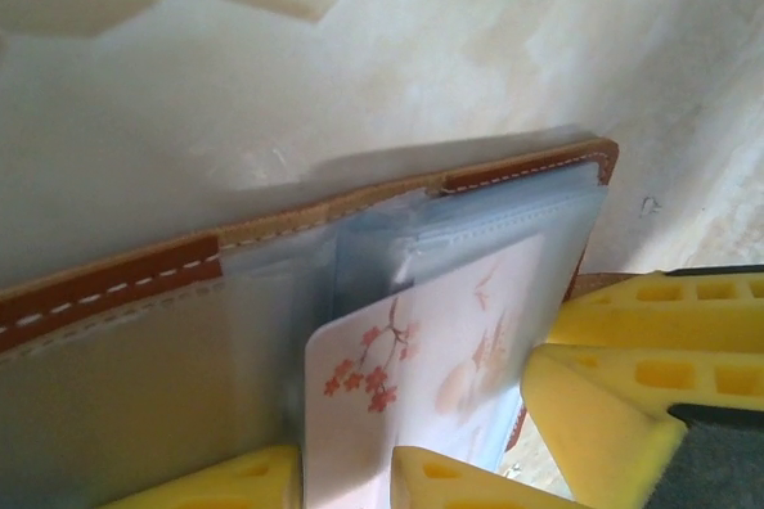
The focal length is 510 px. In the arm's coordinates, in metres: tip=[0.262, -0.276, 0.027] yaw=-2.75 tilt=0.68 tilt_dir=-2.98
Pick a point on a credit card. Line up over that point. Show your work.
Credit card: at (421, 338)
Going straight down, the gripper lands at: (348, 469)
Offset right in the image ≈ 0.014 m
Offset up in the image ≈ 0.026 m
Image right, in the arm's axes = (cos(yaw), sin(yaw)) = (cos(-2.75), sin(-2.75)) = (-0.924, -0.382)
Image up, in the arm's axes = (-sin(yaw), cos(yaw)) = (0.382, -0.924)
Move = offset right × image right + offset up × image up = 0.014 × (-0.924, -0.382) + 0.026 × (0.382, -0.924) = (-0.003, -0.029) m
New position = tip + move = (0.262, -0.276) + (-0.003, -0.029) = (0.259, -0.305) m
Distance to move = √((-0.003)² + (-0.029)²) = 0.029 m
Lined up before the move (within 0.02 m)? 0.029 ≥ 0.02, so no
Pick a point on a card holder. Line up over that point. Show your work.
Card holder: at (84, 291)
Going straight down, the gripper lands at: (348, 469)
Offset right in the image ≈ -0.030 m
Offset up in the image ≈ 0.047 m
Image right, in the arm's axes = (cos(yaw), sin(yaw)) = (cos(-2.75), sin(-2.75)) = (-0.924, -0.382)
Image up, in the arm's axes = (-sin(yaw), cos(yaw)) = (0.382, -0.924)
Move = offset right × image right + offset up × image up = -0.030 × (-0.924, -0.382) + 0.047 × (0.382, -0.924) = (0.046, -0.032) m
New position = tip + move = (0.262, -0.276) + (0.046, -0.032) = (0.308, -0.308) m
Distance to move = √(0.046² + (-0.032)²) = 0.056 m
Lined up before the move (within 0.02 m)? 0.056 ≥ 0.02, so no
